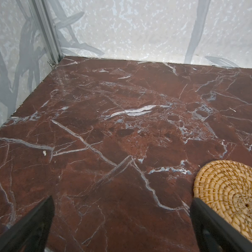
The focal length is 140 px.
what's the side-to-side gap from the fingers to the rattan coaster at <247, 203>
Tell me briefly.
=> 5.5 inches to the right to line up with the rattan coaster at <247, 203>.
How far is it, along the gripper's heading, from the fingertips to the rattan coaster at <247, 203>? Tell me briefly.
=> Roughly 1.6 inches ahead of the tips.
